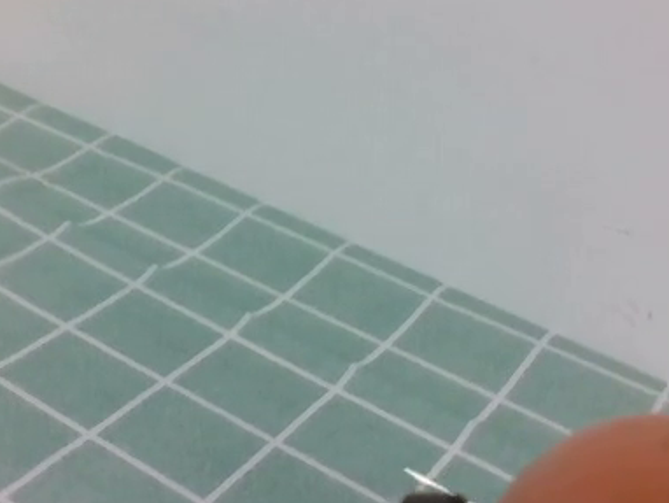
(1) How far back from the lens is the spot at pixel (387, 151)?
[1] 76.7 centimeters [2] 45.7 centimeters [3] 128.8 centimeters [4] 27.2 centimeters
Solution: 2
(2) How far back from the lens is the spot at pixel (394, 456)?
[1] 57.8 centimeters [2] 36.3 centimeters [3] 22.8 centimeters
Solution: 2
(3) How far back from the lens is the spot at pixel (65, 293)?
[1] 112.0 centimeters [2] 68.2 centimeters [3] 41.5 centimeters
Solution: 3
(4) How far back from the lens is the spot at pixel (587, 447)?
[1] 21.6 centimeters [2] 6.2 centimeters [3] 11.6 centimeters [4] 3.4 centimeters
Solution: 3
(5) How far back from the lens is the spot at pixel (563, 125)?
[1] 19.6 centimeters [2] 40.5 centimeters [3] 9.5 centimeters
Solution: 2
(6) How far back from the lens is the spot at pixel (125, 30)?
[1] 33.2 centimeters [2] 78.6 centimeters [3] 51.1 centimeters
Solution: 3
